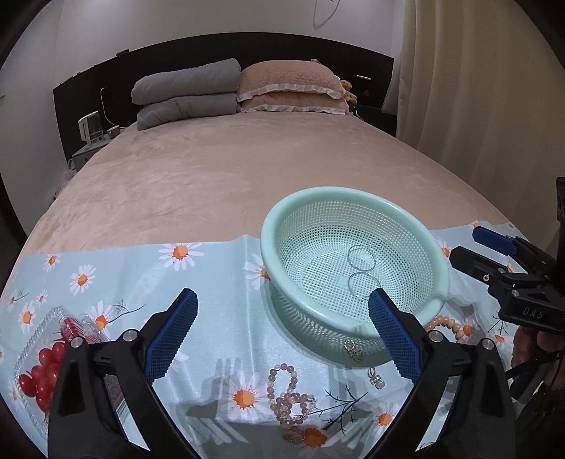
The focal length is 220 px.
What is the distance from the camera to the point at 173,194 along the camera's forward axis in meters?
0.391

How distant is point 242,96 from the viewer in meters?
1.073

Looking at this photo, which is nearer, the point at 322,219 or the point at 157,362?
the point at 157,362

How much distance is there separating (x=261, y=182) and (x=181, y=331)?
0.371 meters

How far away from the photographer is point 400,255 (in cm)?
26.6

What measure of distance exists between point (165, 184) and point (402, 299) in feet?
1.597

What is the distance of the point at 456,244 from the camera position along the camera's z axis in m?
0.311

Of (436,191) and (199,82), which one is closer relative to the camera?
(436,191)

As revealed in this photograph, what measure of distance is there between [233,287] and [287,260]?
0.247 ft

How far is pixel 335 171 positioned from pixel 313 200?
0.867 ft

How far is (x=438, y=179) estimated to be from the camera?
0.546 metres

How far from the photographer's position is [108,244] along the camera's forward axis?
0.917 ft

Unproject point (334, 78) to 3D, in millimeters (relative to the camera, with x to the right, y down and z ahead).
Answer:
(333, -957, 1109)

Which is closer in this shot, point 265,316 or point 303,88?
point 265,316

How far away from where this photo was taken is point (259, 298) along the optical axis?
0.229 meters

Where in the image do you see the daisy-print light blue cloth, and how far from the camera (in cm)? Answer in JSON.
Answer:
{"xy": [211, 289], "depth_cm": 23.6}

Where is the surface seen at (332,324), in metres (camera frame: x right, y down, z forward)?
(0.035, 0.066, 0.138)

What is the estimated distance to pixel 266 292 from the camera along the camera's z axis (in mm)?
235

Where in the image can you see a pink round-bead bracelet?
(290, 399)
